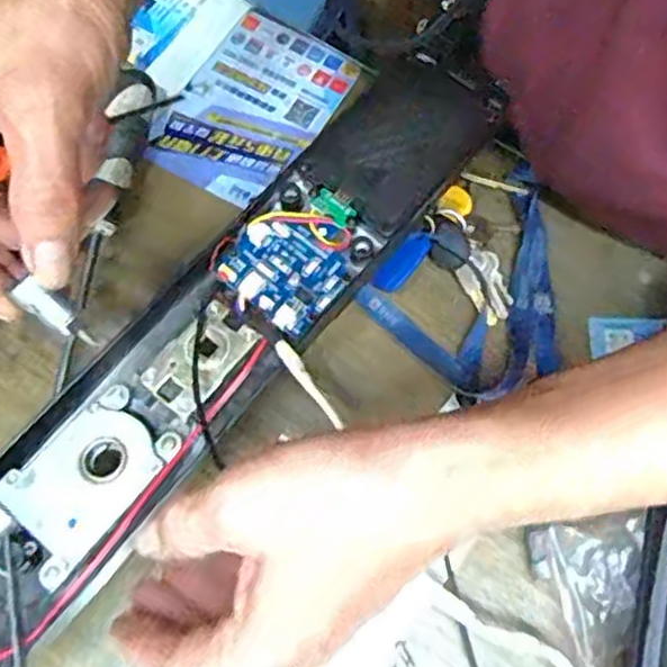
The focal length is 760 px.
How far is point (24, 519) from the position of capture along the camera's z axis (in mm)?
365

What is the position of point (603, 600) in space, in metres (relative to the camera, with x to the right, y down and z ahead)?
(0.136, 0.131, 0.391)

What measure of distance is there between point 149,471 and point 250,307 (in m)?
0.090

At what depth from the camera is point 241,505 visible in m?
0.265

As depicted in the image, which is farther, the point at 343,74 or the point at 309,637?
the point at 343,74

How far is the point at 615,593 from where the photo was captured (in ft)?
1.282

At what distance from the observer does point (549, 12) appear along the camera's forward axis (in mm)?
327

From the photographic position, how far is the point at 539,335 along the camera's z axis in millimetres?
440

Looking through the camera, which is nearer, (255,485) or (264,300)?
(255,485)

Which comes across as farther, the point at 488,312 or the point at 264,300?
the point at 488,312

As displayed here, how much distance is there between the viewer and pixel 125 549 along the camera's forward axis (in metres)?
0.366

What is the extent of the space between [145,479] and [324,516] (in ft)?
0.450

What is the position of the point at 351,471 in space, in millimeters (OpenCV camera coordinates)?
(7, 44, 259)

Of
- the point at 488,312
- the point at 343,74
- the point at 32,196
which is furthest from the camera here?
the point at 343,74

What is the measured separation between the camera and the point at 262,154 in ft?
1.620

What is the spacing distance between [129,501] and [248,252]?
0.431 ft

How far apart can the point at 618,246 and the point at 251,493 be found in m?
0.295

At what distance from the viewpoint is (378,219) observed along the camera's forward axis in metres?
0.401

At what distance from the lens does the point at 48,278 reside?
0.273m

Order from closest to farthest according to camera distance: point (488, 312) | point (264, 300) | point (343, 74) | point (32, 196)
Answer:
point (32, 196), point (264, 300), point (488, 312), point (343, 74)

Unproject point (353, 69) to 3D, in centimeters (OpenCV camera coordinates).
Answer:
(1.4, -18.4, 51.2)

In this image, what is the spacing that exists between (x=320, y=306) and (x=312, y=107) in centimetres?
17.5

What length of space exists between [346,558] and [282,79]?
356mm
